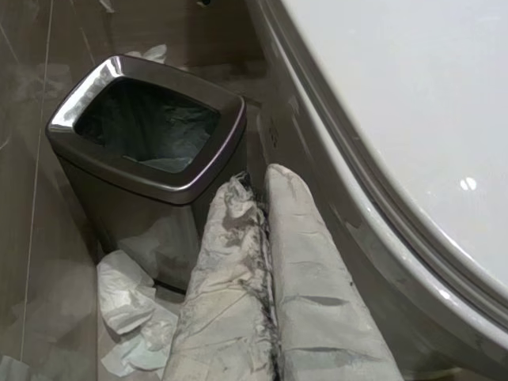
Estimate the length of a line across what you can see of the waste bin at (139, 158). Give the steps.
Physical size ≈ 29.5 cm
Opposite edges: (100, 241), (182, 71)
Size in the image = √((182 - 100)² + (241 - 71)²) = 189 px
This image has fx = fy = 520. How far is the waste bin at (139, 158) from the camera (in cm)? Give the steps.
Depth = focal length × physical size / size in the image = 520 × 29.5 / 189 = 81.2 cm
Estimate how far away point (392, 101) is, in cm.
43.2
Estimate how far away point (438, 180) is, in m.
0.388
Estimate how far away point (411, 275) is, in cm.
39.0
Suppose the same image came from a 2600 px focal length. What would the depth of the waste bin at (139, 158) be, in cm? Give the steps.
Depth = focal length × physical size / size in the image = 2600 × 29.5 / 189 = 405.8 cm
